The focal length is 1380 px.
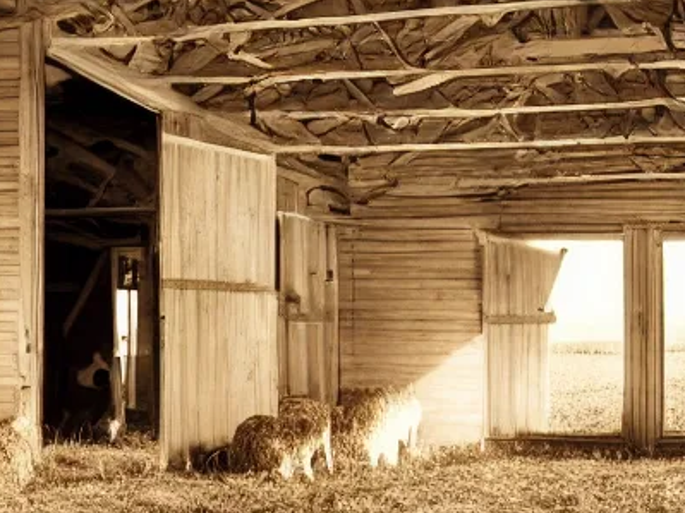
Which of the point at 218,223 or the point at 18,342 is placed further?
the point at 218,223

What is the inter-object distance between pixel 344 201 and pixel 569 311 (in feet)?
83.3

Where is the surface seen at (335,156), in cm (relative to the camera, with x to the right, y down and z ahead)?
(-9, -121, 1673)

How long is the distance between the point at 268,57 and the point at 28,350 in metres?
3.04

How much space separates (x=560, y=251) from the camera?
714 inches

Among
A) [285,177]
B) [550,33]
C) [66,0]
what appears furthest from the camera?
[285,177]

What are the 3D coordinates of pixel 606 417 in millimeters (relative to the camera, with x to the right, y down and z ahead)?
(3897, 2382, 20581)

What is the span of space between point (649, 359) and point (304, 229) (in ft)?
14.8

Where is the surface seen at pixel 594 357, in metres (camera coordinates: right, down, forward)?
(5.83, 2.34, 32.22)

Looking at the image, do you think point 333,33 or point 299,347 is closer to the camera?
point 333,33

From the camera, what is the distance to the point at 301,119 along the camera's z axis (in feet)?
44.5

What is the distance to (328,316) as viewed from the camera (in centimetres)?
1671

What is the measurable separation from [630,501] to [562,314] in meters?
31.6

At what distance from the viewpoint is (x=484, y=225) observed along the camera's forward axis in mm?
17058

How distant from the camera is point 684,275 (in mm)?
47592

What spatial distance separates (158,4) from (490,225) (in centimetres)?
744

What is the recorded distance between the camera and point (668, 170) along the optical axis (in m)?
15.4

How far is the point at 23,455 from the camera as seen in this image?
390 inches

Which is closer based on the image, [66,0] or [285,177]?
[66,0]

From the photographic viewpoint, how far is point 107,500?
9.61 metres

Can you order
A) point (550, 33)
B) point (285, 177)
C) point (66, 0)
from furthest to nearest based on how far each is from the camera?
point (285, 177)
point (550, 33)
point (66, 0)

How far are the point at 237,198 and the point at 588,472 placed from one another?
3974 mm

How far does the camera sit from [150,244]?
1583 cm
